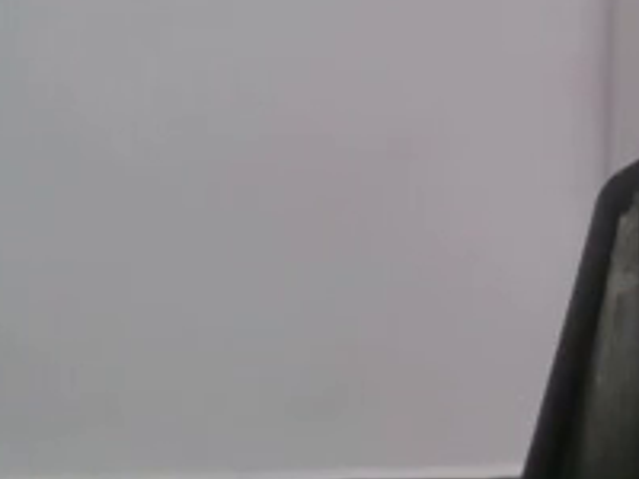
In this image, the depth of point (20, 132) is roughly 82.2 centimetres.
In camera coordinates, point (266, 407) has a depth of 99.3 centimetres.
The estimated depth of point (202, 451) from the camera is 104.6 centimetres.
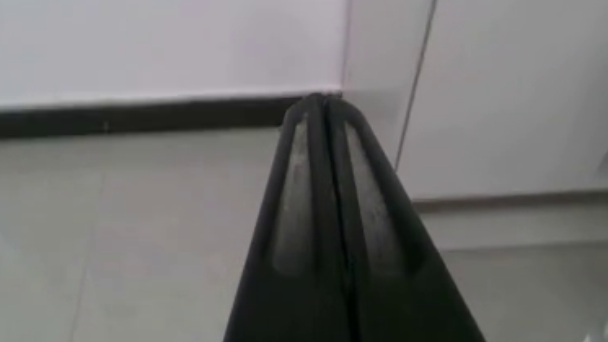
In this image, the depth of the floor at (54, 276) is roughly 74.4 centimetres.
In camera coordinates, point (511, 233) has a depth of 83.4 centimetres.
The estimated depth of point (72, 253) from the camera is 76.7 centimetres.
